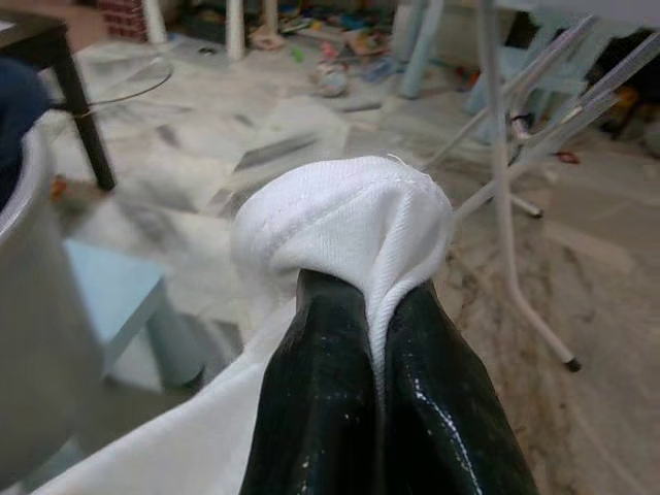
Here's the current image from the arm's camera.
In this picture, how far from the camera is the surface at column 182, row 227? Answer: 1.085 m
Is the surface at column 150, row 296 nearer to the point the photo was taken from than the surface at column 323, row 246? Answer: No
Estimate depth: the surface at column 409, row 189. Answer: 0.080 m
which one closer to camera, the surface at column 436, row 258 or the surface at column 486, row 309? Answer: The surface at column 436, row 258
